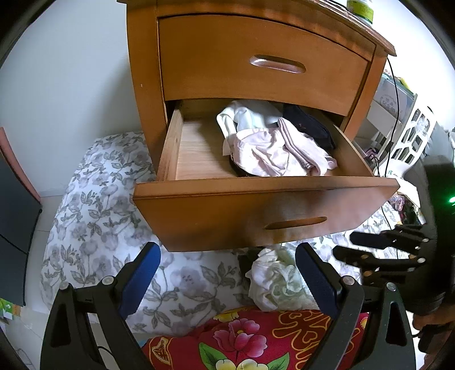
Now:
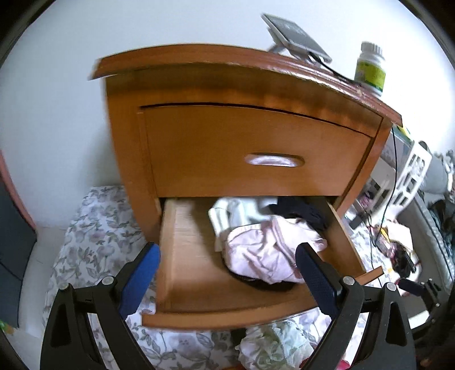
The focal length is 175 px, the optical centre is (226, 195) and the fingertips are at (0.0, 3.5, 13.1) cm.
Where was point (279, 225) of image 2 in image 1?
[287, 127]
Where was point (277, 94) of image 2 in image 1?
[273, 8]
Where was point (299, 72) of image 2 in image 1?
out of view
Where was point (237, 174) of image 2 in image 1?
[242, 75]
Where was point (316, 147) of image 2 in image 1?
[315, 58]
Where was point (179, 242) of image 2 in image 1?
[185, 151]
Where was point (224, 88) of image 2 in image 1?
[228, 1]
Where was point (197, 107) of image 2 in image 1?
[205, 16]
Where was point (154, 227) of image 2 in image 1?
[160, 135]
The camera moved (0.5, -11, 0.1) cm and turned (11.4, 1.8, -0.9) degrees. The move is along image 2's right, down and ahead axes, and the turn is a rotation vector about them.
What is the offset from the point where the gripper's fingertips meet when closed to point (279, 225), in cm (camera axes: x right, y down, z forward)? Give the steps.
In image 1: (287, 127)
Lens distortion: too large to triangulate
Depth ≈ 28.6 cm
Right of the camera ≈ 9.0 cm
Down from the camera ≈ 5.2 cm
From the fingertips = (right, down, depth) - fingertips = (9.0, 5.2, 28.6) - (0.0, 3.5, 13.1) = (9.0, 1.7, 15.5) cm
Would closing now pinch that exact spot? no
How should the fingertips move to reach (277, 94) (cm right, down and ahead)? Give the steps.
In image 1: (273, 8)
Lens distortion: too large to triangulate
Depth ≈ 17.8 cm
Right of the camera ≈ 6.0 cm
Down from the camera ≈ -12.0 cm
From the fingertips = (right, down, depth) - fingertips = (6.0, -12.0, 17.8) - (0.0, 3.5, 13.1) = (6.0, -15.5, 4.7) cm
Would closing now pinch that exact spot? no
